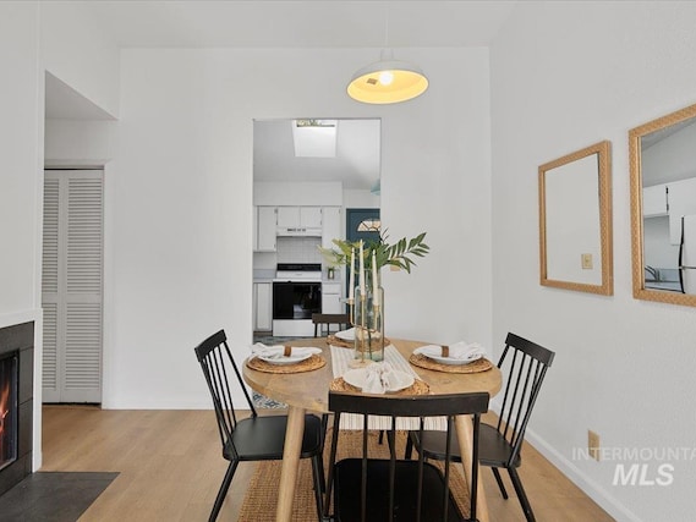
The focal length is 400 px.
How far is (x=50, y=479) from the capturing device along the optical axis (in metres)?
2.06

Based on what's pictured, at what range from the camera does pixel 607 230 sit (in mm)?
1947

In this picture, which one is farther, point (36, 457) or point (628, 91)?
point (36, 457)

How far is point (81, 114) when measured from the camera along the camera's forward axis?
9.71 ft

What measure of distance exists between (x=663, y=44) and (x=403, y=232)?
192cm

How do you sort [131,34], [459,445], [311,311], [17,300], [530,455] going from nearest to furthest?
[459,445] < [17,300] < [530,455] < [131,34] < [311,311]

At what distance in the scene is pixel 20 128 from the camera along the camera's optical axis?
2020mm

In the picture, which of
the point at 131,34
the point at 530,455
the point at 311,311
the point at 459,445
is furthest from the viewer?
the point at 311,311

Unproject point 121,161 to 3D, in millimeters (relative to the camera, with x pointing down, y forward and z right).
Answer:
(-792, 3117, -1812)

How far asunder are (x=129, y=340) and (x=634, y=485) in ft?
10.8

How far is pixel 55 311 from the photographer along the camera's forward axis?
10.2 feet

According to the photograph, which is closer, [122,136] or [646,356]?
[646,356]

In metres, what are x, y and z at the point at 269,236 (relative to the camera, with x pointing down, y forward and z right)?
(-0.38, 6.23, -1.24)

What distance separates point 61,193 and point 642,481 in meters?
4.05

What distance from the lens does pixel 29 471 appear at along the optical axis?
6.94ft

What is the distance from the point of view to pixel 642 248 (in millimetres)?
1739

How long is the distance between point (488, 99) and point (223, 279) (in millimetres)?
2597

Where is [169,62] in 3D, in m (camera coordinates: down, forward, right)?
(-1.60, 3.17, -1.45)

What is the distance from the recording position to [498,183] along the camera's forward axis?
3152 millimetres

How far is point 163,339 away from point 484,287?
2.62m

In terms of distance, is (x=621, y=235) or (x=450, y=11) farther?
(x=450, y=11)

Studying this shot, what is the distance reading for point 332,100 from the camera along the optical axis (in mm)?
3249

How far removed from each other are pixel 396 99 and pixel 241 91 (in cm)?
158
